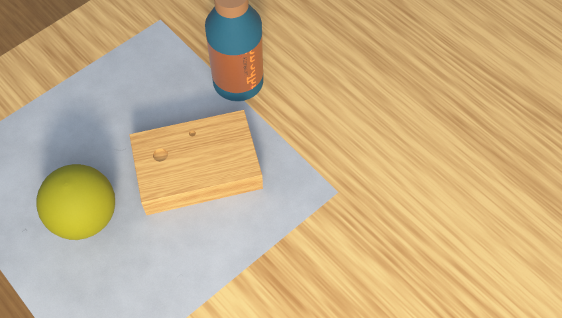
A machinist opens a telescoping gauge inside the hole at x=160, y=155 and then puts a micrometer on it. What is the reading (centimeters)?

1.4 centimeters

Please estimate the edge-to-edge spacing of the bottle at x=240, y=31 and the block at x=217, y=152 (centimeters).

2.8 centimeters

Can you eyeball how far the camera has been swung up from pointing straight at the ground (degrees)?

29°

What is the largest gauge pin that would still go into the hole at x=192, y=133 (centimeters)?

0.7 centimeters

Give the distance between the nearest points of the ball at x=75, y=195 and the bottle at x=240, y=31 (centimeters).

14.7 centimeters

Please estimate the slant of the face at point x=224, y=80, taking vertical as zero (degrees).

0°

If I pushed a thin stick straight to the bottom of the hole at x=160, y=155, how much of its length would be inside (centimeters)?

0.5 centimeters

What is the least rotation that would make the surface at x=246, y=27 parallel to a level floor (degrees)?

62°

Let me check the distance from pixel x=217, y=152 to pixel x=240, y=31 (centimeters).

11.3 centimeters

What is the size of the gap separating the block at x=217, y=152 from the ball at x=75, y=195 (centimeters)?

2.1 centimeters

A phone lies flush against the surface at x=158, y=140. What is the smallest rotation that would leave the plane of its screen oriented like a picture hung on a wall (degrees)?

90°

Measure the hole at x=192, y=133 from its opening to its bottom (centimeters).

0.4 centimeters

